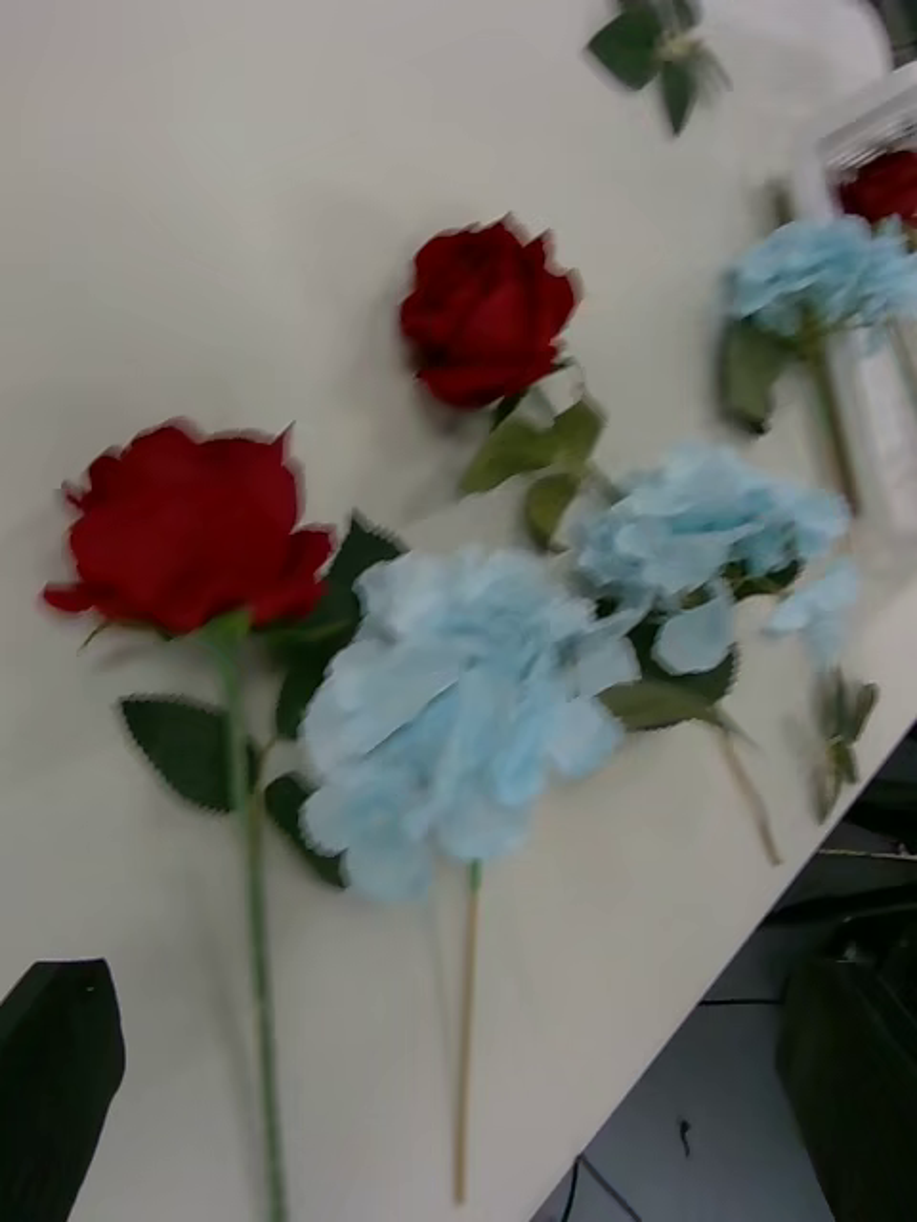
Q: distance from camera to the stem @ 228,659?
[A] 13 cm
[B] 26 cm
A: B
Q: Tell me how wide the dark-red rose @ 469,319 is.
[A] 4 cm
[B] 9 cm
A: B
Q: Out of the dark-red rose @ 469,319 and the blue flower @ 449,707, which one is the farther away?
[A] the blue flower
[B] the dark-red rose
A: B
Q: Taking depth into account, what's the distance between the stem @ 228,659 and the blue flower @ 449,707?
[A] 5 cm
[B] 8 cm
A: B
